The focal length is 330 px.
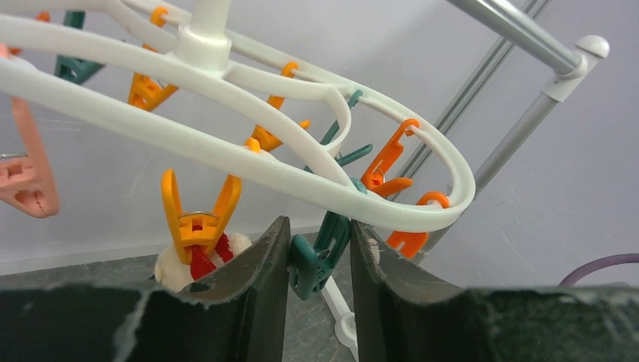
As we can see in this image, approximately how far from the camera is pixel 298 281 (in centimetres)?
14.7

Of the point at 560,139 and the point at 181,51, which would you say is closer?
the point at 181,51

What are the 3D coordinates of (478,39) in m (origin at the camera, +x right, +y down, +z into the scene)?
(0.314, -0.291, 0.661)

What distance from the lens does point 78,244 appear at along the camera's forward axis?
0.510 meters

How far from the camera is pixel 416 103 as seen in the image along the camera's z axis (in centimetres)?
70.6

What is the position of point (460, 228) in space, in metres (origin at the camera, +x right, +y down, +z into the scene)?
(0.322, 0.111, 0.769)

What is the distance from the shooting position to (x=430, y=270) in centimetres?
82.7

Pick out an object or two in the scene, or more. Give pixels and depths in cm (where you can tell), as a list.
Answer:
- hanger ring (301,182)
- orange clip (197,219)
- teal clip (319,257): 14.2 cm

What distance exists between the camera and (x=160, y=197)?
1.752ft

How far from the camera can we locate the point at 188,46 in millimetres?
153

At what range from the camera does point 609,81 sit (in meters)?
0.564

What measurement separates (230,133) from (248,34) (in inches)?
6.22

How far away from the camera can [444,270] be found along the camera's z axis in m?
0.796

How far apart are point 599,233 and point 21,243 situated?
0.931 metres

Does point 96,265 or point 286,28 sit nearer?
point 286,28

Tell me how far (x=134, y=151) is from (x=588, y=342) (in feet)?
1.707

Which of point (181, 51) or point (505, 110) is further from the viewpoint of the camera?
point (505, 110)

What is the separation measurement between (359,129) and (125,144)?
0.422 meters
